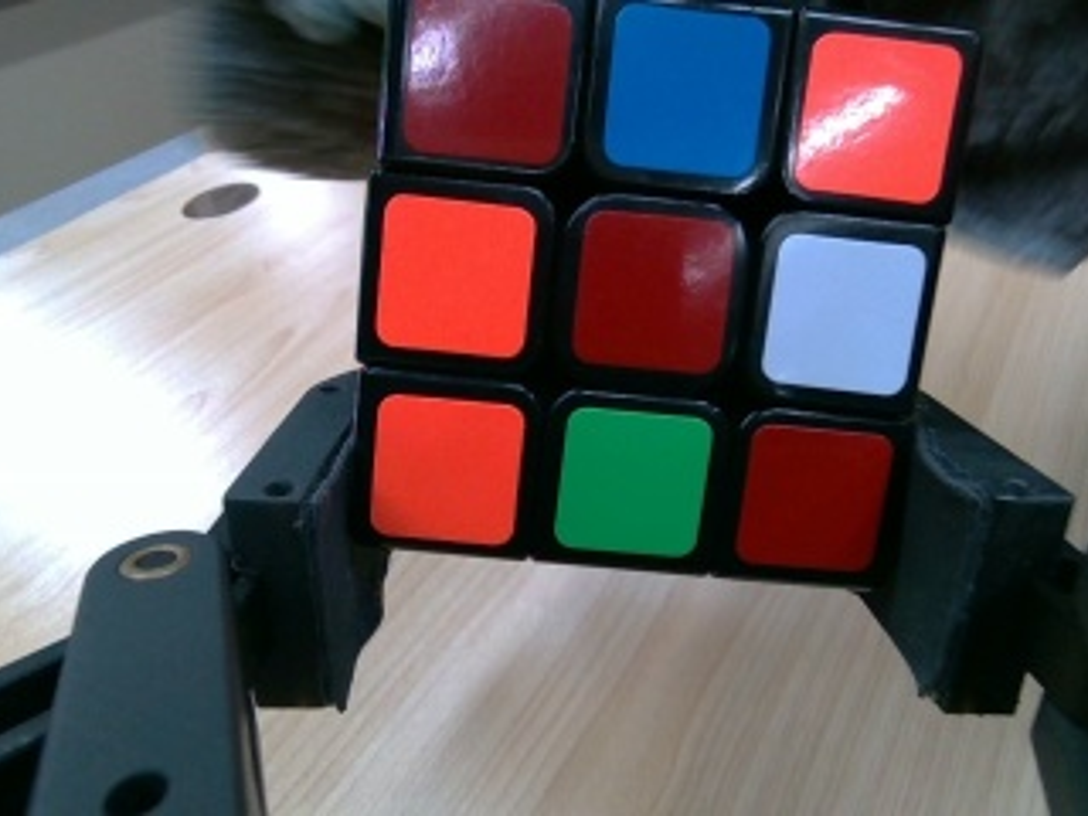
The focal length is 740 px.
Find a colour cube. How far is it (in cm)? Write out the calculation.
Position in the image: (657, 205)
Edge pixels: (365, 256), (931, 306)
Span in the image = √((931 - 365)² + (306 - 256)²) = 568 px
Physical span ≈ 6.3 cm
Depth = focal length × physical span / span in the image = 740 × 6.3 / 568 = 8.2 cm
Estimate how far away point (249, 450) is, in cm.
27.7
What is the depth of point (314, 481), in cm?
7.7
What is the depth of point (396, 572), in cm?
22.5
